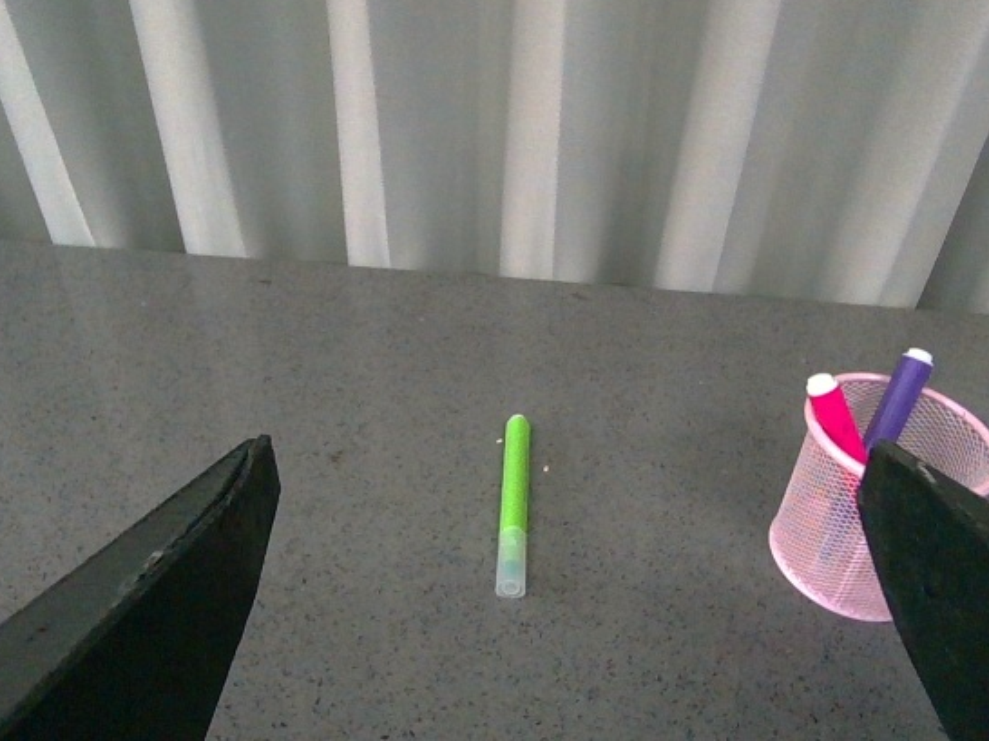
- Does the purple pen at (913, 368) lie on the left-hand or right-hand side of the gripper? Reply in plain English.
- Confirmed: right.
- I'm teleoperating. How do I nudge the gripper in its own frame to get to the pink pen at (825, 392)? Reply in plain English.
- Measured from the fingertips in the gripper's frame, the pink pen at (825, 392) lies 16.3 centimetres to the right, 15.3 centimetres down and 22.9 centimetres forward.
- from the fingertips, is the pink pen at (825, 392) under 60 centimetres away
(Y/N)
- Y.
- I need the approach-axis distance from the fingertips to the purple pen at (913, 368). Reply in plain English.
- 19.4 centimetres or so.
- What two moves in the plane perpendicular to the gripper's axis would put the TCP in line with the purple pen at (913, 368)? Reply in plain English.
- Move the gripper 18.2 centimetres to the right and 11.5 centimetres down.
